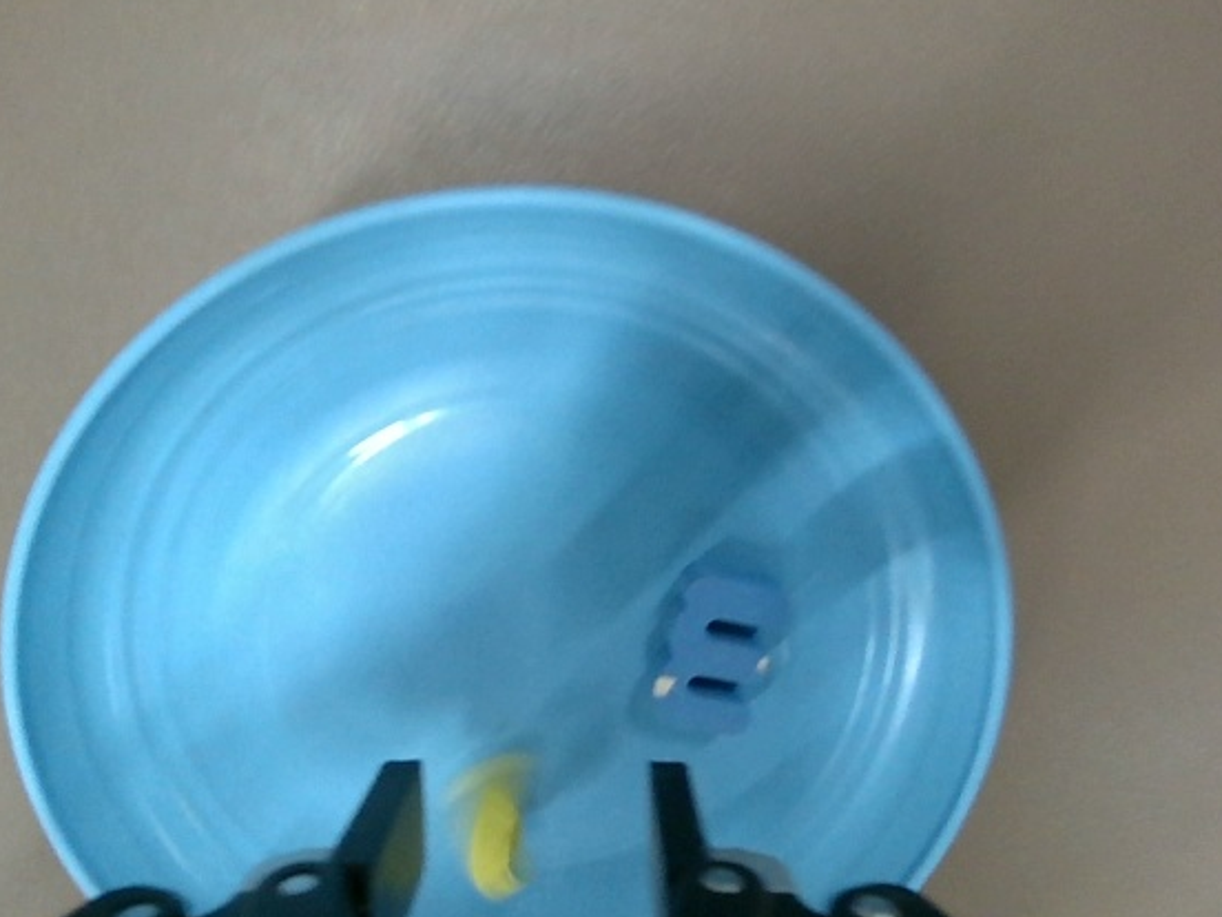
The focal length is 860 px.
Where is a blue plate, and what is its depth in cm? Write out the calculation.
Location: (390, 501)
Edge pixels: (5, 596), (1008, 596)
Span in the image = 1008 - 5 = 1003 px
True span: about 18.9 cm
Depth = focal length * true span / span in the image = 860 * 18.9 / 1003 = 16.2 cm
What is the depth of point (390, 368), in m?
0.168
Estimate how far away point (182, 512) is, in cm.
17.1
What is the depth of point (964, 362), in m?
0.186
